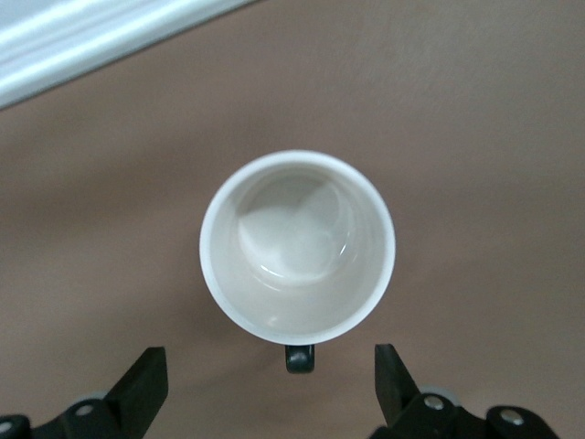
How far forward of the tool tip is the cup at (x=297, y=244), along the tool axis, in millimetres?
81 mm

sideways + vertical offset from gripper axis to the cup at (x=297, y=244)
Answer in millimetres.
14 mm to the right, then 35 mm up

